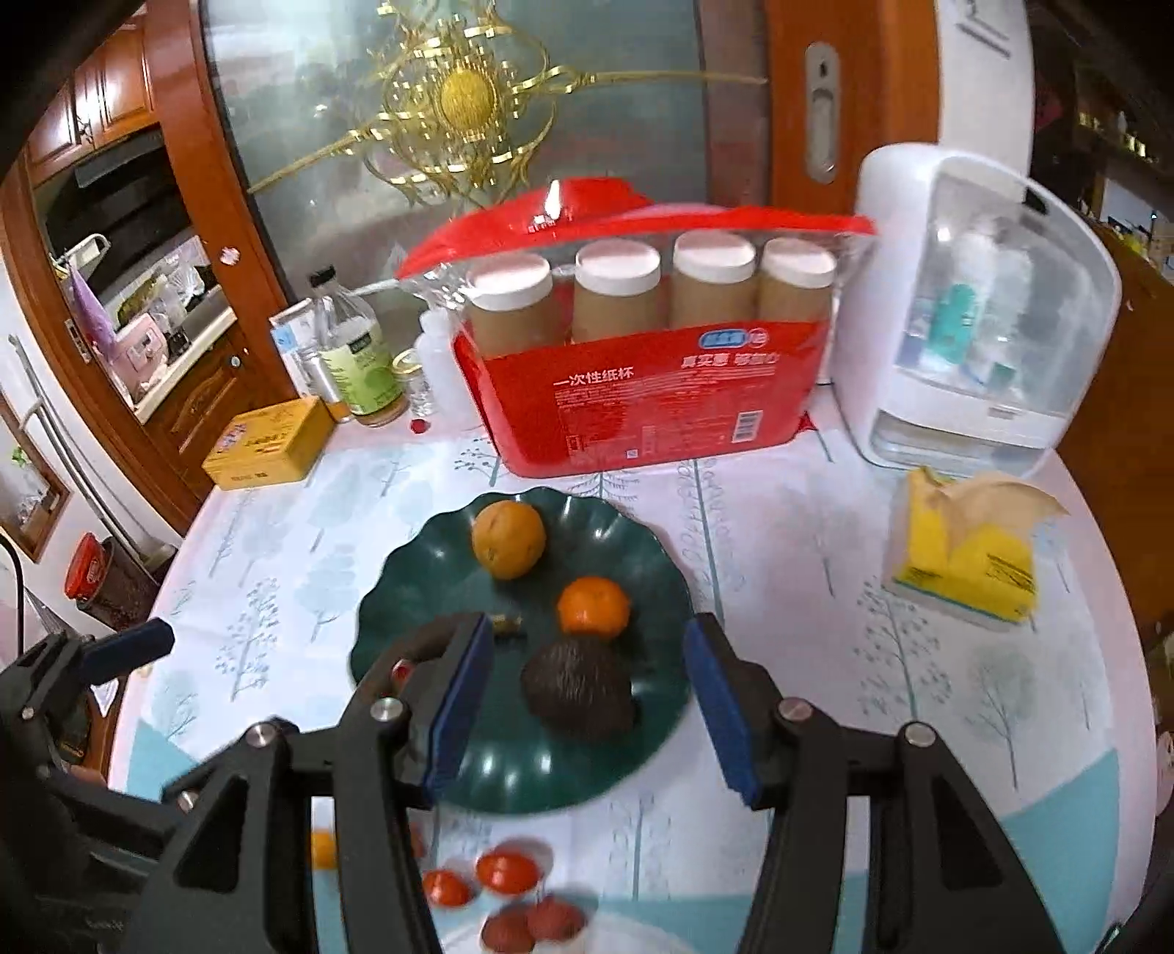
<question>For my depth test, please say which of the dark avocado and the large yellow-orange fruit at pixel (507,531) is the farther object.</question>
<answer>the large yellow-orange fruit</answer>
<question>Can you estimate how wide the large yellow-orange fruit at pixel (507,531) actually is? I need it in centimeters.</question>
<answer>5.2 centimeters</answer>
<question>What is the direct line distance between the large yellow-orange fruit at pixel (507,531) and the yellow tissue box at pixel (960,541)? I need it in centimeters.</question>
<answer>32.0 centimeters</answer>
